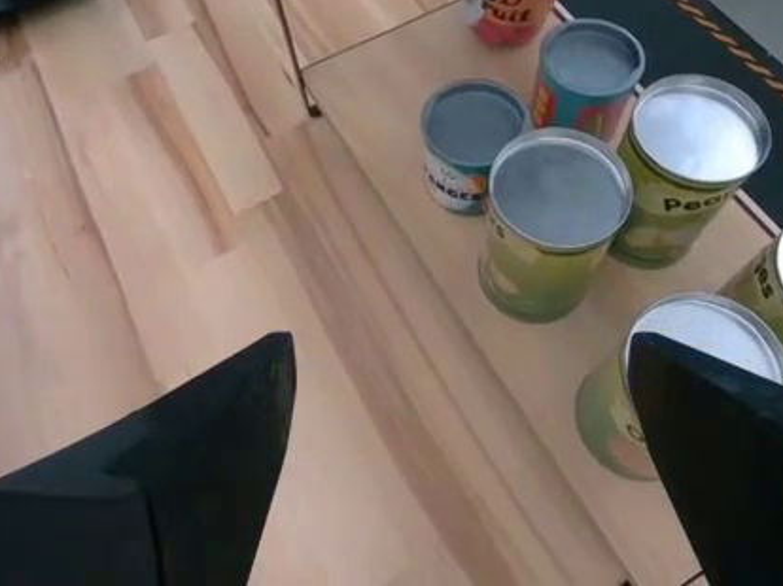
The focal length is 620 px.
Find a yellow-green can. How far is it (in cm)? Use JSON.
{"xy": [696, 140], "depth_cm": 31.0}
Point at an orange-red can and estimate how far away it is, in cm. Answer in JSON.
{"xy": [524, 8], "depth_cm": 40.8}
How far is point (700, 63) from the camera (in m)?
1.610
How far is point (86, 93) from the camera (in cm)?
52.1
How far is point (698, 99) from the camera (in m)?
0.326
